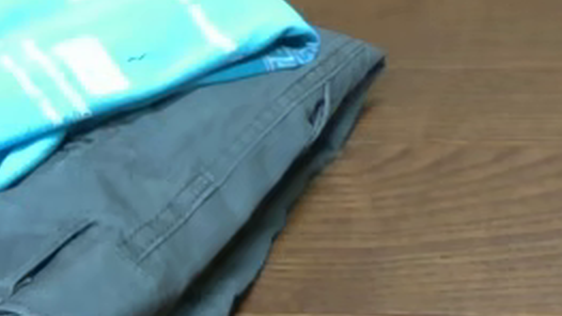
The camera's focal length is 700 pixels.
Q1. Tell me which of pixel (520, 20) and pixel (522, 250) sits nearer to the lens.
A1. Pixel (522, 250)

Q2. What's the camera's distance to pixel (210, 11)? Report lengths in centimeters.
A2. 37.3 cm

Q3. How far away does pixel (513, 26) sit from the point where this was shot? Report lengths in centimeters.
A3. 49.3 cm

